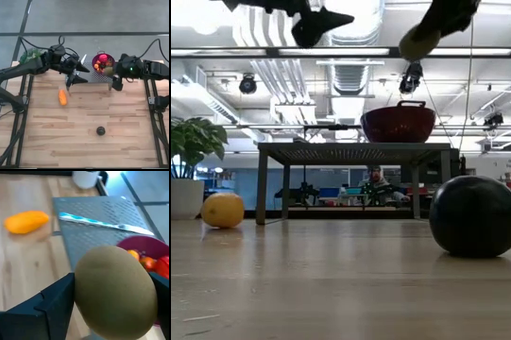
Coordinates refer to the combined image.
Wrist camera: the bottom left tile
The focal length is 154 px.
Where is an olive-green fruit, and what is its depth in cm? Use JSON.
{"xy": [115, 290], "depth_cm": 8.2}
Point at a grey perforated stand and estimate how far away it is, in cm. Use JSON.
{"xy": [96, 227], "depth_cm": 34.5}
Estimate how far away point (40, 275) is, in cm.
39.4
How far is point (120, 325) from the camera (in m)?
0.081
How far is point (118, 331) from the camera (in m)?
0.081
